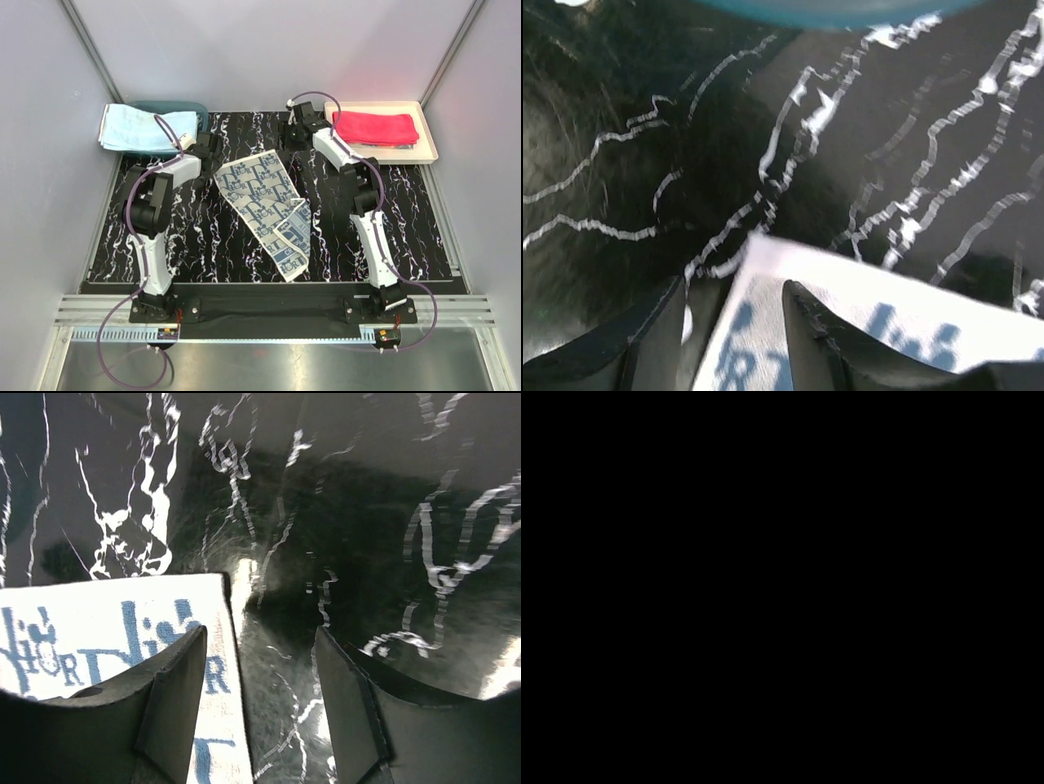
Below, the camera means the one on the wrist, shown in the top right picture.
How far do I need to slide sideways to line up with the towel at 899,327?
(1) 7.5 centimetres right
(2) 7.5 centimetres left
-> (1) 7.5 centimetres right
How far does the hand have to reach forward to get level with the towel at 899,327?
-> 1.2 centimetres
